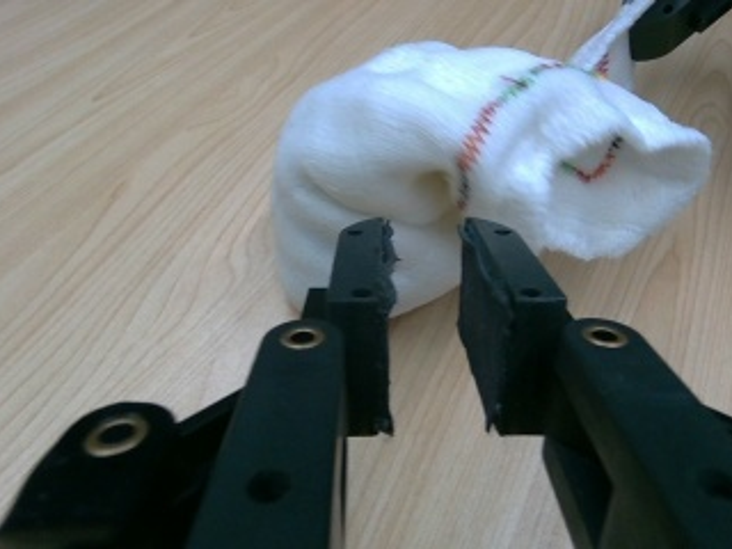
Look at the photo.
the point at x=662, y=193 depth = 14.0 cm
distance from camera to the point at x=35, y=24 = 32.7 cm
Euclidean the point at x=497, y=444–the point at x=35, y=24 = 37.3 cm
